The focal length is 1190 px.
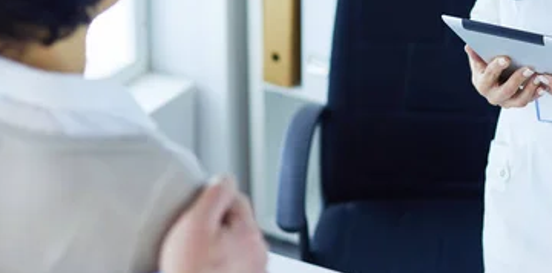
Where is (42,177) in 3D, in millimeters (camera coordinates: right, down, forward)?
(-169, 29, 865)

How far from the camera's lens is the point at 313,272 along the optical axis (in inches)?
67.5

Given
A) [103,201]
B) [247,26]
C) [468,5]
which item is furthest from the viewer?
[247,26]

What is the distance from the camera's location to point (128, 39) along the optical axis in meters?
3.17

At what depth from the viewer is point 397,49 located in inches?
91.8

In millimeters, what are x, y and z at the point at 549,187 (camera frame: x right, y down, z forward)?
(406, 76, 1755)

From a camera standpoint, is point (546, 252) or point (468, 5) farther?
point (468, 5)

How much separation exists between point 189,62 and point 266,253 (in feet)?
7.30

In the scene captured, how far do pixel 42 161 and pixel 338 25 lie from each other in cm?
149

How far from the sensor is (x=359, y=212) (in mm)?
2385

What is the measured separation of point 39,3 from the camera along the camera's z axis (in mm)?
843

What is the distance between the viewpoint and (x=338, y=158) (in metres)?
2.39

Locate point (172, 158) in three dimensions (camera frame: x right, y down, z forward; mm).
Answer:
(-77, 17, 894)

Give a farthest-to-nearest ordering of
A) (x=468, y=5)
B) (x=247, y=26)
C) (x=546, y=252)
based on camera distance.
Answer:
(x=247, y=26) → (x=468, y=5) → (x=546, y=252)

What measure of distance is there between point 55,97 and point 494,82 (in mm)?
930

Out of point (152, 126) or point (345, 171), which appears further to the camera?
point (345, 171)

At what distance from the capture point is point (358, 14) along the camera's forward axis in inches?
90.2

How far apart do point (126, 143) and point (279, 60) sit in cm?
216

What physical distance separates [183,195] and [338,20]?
4.73 ft

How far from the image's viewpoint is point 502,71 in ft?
5.52

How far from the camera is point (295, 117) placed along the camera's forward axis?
7.49 ft

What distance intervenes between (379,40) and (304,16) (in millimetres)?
640
